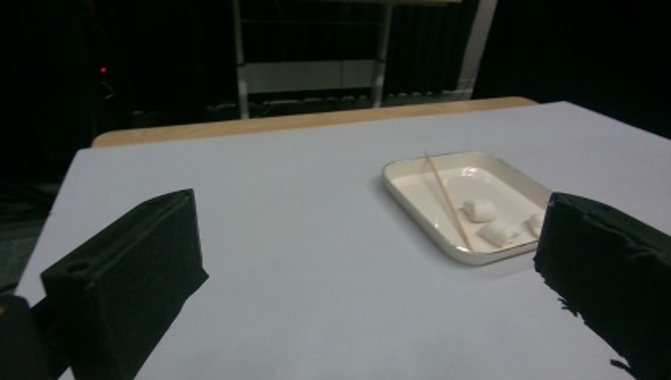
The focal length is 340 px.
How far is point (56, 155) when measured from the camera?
1.191 metres

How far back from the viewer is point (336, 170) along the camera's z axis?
1.271 ft

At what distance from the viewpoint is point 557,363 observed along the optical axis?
209mm

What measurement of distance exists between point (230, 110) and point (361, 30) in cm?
82.0

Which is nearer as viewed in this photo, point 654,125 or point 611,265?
point 611,265

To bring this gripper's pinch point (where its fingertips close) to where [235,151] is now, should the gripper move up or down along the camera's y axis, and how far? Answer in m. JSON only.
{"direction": "up", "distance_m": 0.054}

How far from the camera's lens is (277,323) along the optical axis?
0.722 feet

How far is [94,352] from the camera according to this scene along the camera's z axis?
0.059 metres

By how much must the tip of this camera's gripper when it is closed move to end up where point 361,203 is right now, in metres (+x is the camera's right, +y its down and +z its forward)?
(0.016, 0.005, 0.224)

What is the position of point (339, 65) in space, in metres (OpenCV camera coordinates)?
(0.021, -0.677, 1.864)

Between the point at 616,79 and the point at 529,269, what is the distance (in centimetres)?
79.1

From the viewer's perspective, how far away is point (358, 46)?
187.2cm

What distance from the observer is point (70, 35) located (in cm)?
109.5

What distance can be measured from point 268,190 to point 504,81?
1.036 metres

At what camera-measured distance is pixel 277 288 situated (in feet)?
0.798

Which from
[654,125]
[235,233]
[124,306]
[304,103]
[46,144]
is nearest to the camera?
[124,306]

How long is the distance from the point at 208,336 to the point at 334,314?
80 mm

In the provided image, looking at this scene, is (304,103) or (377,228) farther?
(304,103)

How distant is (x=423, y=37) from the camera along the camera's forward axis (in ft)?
6.837

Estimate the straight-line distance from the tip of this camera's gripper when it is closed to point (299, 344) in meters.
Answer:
0.132

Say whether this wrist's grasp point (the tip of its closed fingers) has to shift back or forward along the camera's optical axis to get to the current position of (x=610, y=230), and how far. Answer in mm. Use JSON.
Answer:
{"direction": "back", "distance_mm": 47}

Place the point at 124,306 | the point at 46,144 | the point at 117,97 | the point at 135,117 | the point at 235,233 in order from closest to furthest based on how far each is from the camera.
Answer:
the point at 124,306 < the point at 235,233 < the point at 46,144 < the point at 117,97 < the point at 135,117

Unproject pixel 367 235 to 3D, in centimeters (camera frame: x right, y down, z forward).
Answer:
(2.8, 3.8, 29.7)

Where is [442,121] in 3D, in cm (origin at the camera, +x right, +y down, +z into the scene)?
(16.6, -10.8, 53.4)

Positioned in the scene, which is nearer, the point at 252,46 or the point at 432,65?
the point at 252,46

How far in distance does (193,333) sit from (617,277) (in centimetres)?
21.5

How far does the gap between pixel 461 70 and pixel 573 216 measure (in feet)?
8.144
